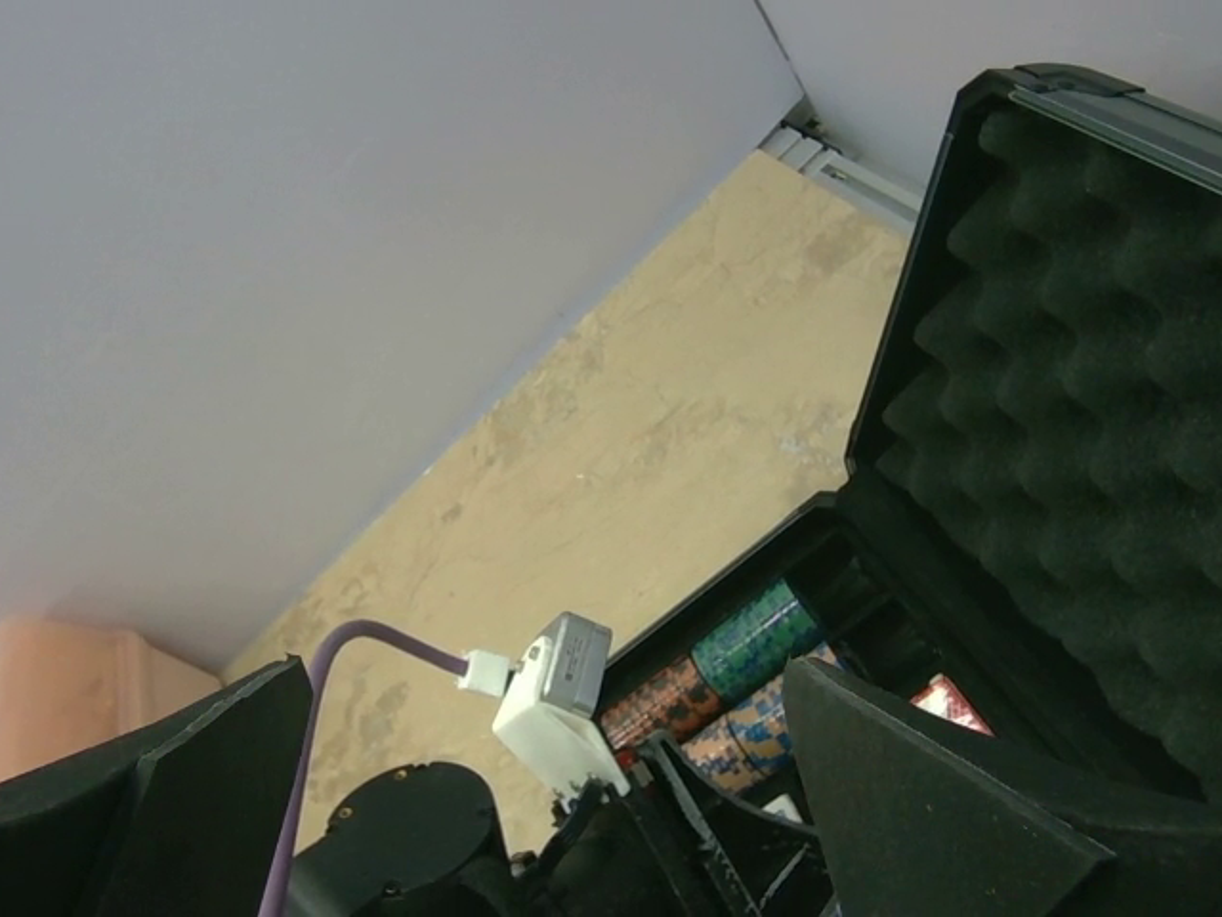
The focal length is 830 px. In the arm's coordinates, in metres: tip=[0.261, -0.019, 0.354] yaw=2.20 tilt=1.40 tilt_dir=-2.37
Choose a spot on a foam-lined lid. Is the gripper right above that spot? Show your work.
Foam-lined lid: at (1108, 411)
Where the gripper would land: (1014, 894)
Error right in the image ≈ 0.107 m
Error up in the image ≈ 0.140 m
Image right, in the arm's axes = (cos(yaw), sin(yaw)) = (cos(2.20), sin(2.20)) = (-0.589, 0.808)
Image up, in the arm's axes = (-sin(yaw), cos(yaw)) = (-0.808, -0.589)
Move = error right × image right + error up × image up = 0.107 × (-0.589, 0.808) + 0.140 × (-0.808, -0.589) = (-0.176, 0.004) m
Goal = tip + move = (0.261, -0.019) + (-0.176, 0.004) = (0.085, -0.015) m
Length of the move = √((-0.176)² + 0.004²) = 0.176 m
Lined up (within 0.02 m)? 0.176 ≥ 0.02, so no
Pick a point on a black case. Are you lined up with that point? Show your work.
Black case: at (946, 621)
Where the gripper would land: (1014, 894)
Error right in the image ≈ 0.015 m (measured parallel to the ground, though from here the point appears left of the landing spot)
Error up in the image ≈ 0.109 m
Image right, in the arm's axes = (cos(yaw), sin(yaw)) = (cos(2.20), sin(2.20)) = (-0.589, 0.808)
Image up, in the arm's axes = (-sin(yaw), cos(yaw)) = (-0.808, -0.589)
Move = error right × image right + error up × image up = 0.015 × (-0.589, 0.808) + 0.109 × (-0.808, -0.589) = (-0.097, -0.052) m
Goal = tip + move = (0.261, -0.019) + (-0.097, -0.052) = (0.164, -0.071) m
Length of the move = √((-0.097)² + (-0.052)²) = 0.110 m
Lined up (within 0.02 m)? 0.110 ≥ 0.02, so no
